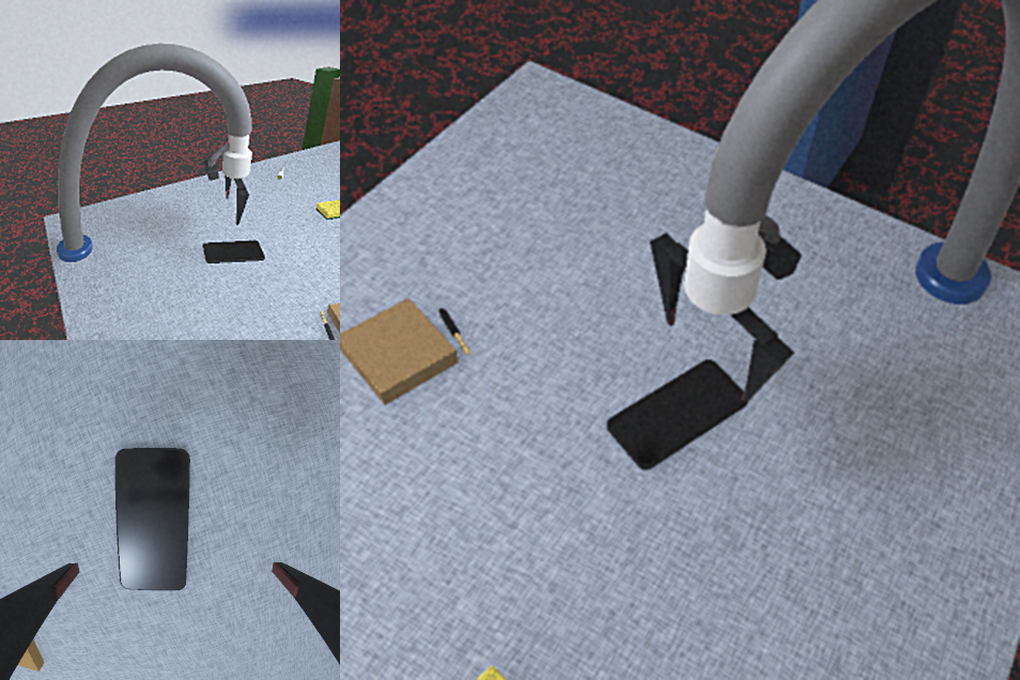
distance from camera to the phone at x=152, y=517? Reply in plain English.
Relative to the camera, the phone at x=152, y=517 sits at a depth of 21.7 cm.

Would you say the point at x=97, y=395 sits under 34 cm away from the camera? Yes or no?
yes

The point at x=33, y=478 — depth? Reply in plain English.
In camera coordinates, the point at x=33, y=478 has a depth of 21.7 cm.

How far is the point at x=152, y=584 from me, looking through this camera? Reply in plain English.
Measured from the camera, the point at x=152, y=584 is 23.0 cm away.

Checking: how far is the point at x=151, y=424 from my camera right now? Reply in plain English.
Relative to the camera, the point at x=151, y=424 sits at a depth of 20.8 cm.

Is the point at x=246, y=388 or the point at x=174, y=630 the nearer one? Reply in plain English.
Of the two, the point at x=246, y=388 and the point at x=174, y=630, the one nearest the camera is the point at x=246, y=388.

